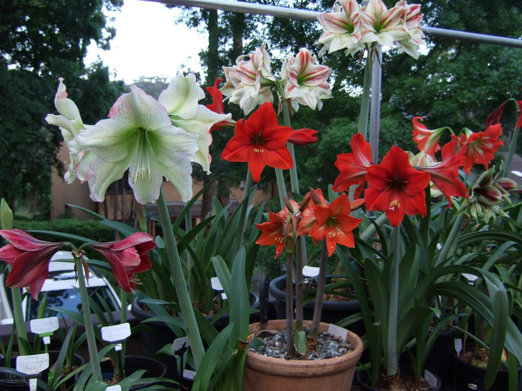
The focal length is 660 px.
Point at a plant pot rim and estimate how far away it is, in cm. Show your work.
Position in the image: (303, 364)
Endpoints: (247, 353), (359, 357)
Size in pixels = √((359 - 247)² + (357 - 353)²) = 112 px
True size ≈ 23.2 cm
Distance = focal length × true size / size in pixels = 660 × 23.2 / 112 = 136.7 cm
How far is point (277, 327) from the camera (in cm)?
157.3
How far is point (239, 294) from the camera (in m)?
1.40
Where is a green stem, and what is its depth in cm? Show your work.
Position in the image: (180, 282)
Endpoints: (160, 187), (200, 364)
Size in pixels = √((200 - 160)² + (364 - 187)²) = 181 px
True size ≈ 33.6 cm
Distance = focal length × true size / size in pixels = 660 × 33.6 / 181 = 122.5 cm
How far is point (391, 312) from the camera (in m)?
1.52
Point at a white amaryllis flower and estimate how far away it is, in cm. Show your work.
Position in the image: (138, 148)
Endpoints: (81, 131), (191, 165)
Size in pixels = √((191 - 81)² + (165 - 131)²) = 115 px
True size ≈ 19.3 cm
Distance = focal length × true size / size in pixels = 660 × 19.3 / 115 = 110.8 cm
